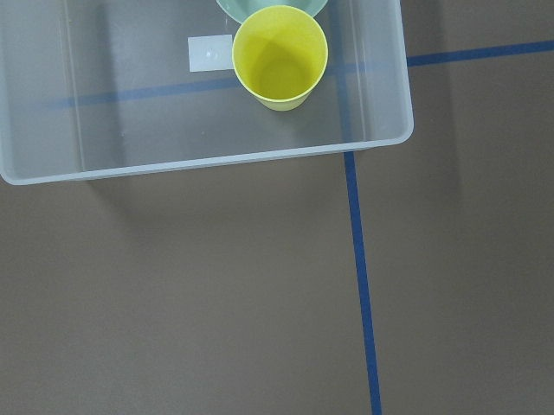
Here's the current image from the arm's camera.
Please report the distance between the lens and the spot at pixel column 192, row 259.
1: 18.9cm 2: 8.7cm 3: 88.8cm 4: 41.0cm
4: 41.0cm
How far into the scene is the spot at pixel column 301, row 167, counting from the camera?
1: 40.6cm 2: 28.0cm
1: 40.6cm
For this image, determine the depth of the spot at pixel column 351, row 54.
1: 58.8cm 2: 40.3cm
2: 40.3cm
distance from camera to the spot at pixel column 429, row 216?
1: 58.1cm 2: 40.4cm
2: 40.4cm
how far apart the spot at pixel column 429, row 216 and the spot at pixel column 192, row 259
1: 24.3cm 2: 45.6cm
1: 24.3cm
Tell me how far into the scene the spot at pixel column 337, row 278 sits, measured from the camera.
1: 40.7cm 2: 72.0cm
1: 40.7cm
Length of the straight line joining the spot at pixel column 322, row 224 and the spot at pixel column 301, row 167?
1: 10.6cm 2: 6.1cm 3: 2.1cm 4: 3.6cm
2: 6.1cm
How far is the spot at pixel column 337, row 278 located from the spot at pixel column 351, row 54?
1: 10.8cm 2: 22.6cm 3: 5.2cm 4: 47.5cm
2: 22.6cm
